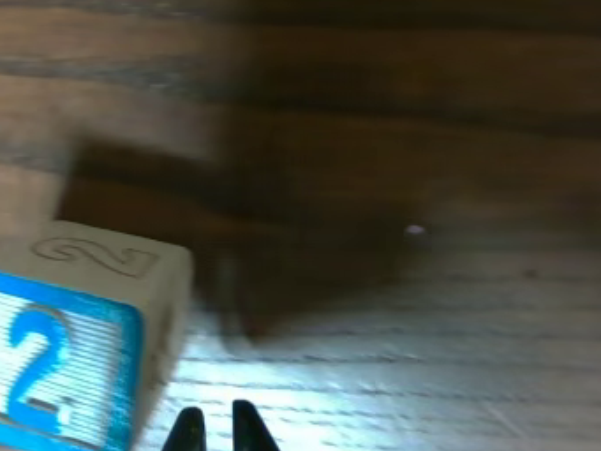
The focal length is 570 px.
### So how far away from us is pixel (20, 44) in this picture?
3.9 inches

### How far would I have to move to get from pixel (422, 428) to pixel (265, 50) in a straight line?
3.0 inches

### What distance separates pixel (485, 36) from pixel (138, 104)?
2.3 inches

